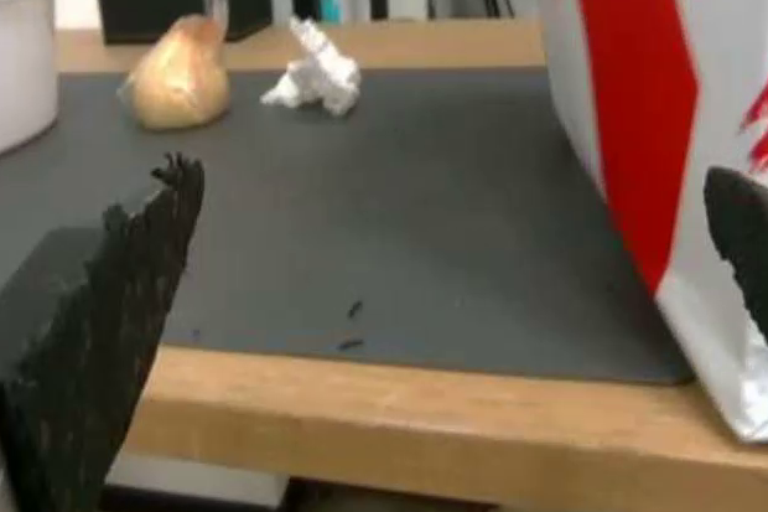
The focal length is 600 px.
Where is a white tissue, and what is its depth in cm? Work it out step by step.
Pixel: (325, 77)
Edges: (290, 63), (358, 89)
Span in pixels = √((358 - 290)² + (89 - 63)²) = 73 px
Real span ≈ 6.0 cm
Distance = focal length × real span / span in pixels = 600 × 6.0 / 73 = 49.3 cm
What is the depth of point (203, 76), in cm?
48.9
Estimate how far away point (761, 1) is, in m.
0.167
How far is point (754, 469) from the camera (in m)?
0.196
